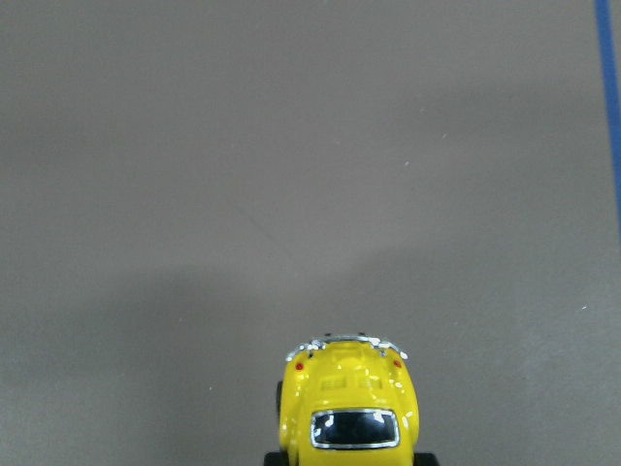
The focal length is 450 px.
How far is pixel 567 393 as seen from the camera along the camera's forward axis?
25.4 cm

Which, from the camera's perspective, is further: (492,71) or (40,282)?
(492,71)

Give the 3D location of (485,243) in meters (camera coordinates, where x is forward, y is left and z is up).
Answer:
(0.259, -0.101, -0.007)

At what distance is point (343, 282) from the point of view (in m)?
0.254

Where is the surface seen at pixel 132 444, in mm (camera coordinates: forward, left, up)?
(239, 95, -114)

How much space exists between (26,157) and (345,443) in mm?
235

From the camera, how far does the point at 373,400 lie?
0.403 feet

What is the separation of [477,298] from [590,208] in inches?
3.45

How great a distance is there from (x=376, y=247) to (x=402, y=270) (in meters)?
0.020

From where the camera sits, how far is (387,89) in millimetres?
264

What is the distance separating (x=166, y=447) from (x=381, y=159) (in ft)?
0.650

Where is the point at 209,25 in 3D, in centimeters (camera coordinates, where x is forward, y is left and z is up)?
(26.1, 5.9, 12.0)

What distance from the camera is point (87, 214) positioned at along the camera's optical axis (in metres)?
0.249

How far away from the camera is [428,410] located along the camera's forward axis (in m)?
0.249

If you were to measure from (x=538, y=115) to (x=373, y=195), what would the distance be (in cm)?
11.2

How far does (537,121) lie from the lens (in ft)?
0.877

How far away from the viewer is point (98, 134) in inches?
9.95

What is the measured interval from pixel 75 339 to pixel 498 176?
256 millimetres

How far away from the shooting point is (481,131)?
0.265 meters
